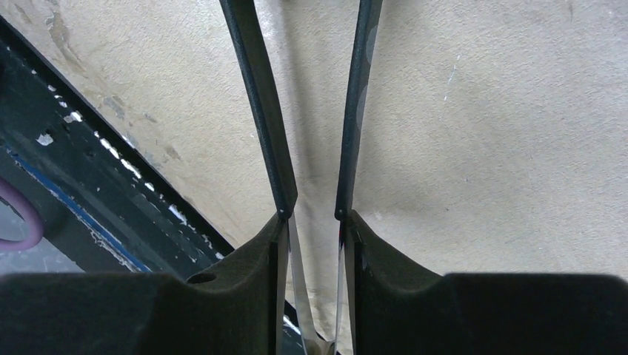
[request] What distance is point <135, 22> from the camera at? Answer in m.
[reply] about 0.137 metres
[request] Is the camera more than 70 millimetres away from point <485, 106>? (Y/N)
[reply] Y
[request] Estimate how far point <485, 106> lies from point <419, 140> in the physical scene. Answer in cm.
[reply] about 2.6 centimetres
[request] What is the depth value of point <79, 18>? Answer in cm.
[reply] about 14.2 centimetres
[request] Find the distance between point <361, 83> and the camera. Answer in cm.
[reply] about 12.1 centimetres
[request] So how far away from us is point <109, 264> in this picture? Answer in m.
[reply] about 0.214 metres
